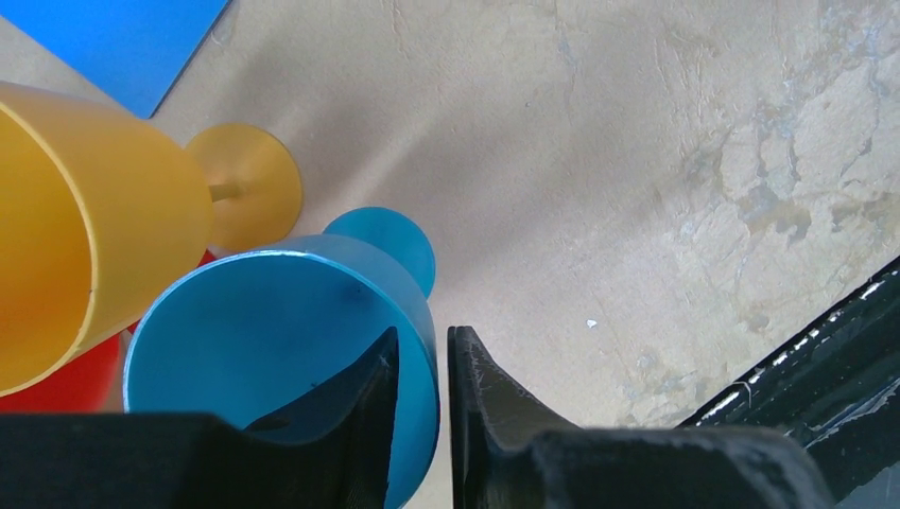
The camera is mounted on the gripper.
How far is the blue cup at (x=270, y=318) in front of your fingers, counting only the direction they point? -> 0.6 inches
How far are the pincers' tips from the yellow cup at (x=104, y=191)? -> 3.8 inches
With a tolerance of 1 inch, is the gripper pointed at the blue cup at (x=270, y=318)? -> No
